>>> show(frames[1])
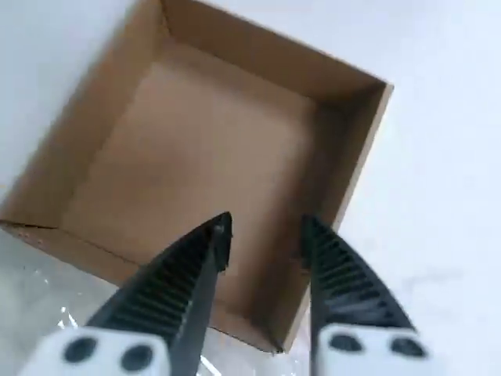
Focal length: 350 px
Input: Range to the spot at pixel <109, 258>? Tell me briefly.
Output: 0.206 m from the camera.
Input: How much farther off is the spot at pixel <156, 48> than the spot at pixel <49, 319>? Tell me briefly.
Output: Close to 0.037 m.
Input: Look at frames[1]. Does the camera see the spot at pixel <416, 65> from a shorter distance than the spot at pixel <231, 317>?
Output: No.
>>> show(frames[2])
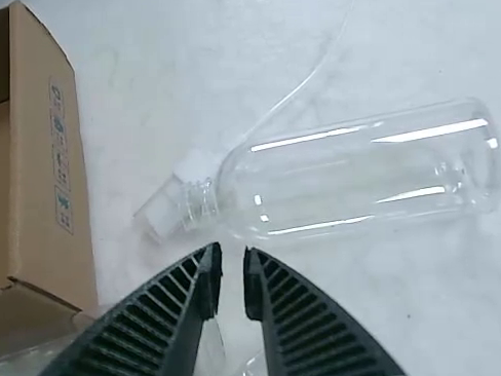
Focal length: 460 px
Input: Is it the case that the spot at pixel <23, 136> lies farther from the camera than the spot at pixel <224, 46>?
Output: No.
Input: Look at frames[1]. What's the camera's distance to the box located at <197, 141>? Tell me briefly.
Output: 0.242 m or so.
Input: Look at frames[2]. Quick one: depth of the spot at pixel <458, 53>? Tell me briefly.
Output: Somewhere near 0.220 m.
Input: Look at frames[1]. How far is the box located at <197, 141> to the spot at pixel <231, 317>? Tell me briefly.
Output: That's roughly 0.116 m.
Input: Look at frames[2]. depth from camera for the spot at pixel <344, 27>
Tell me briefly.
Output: 0.244 m, roughly.
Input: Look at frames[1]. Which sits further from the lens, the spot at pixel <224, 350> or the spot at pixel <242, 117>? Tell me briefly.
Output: Farther: the spot at pixel <242, 117>
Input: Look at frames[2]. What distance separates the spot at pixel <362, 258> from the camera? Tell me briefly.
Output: 0.184 m from the camera.
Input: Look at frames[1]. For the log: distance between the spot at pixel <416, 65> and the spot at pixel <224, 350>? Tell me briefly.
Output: My estimate is 0.244 m.
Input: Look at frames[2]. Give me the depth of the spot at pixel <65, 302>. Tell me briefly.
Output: Maybe 0.166 m.
